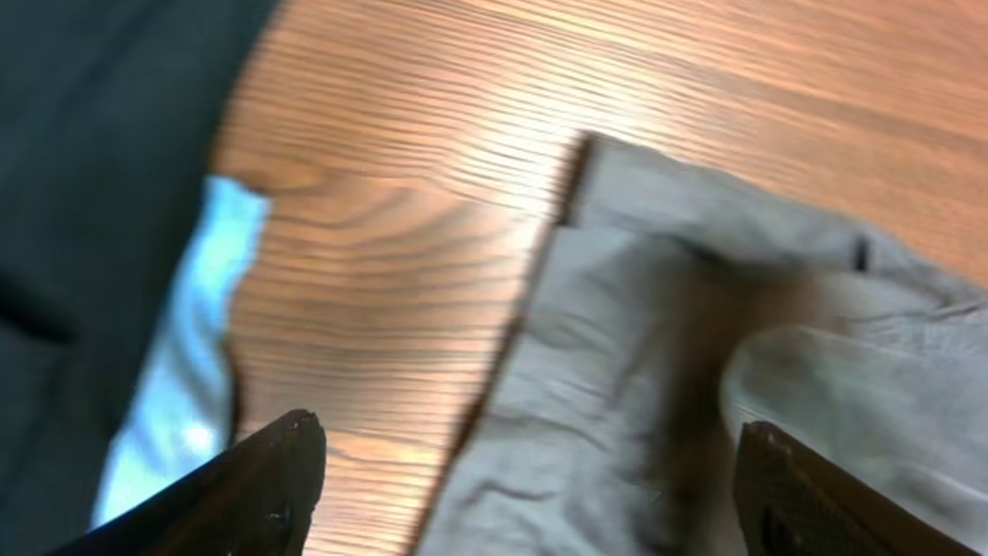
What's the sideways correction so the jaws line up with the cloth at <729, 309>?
104 millimeters right

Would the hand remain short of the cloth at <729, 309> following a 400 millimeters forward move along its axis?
no

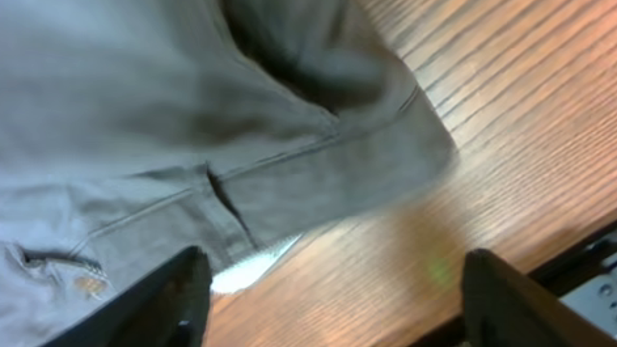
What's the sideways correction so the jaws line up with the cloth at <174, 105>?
75 millimeters left

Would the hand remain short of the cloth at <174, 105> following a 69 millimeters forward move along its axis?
yes

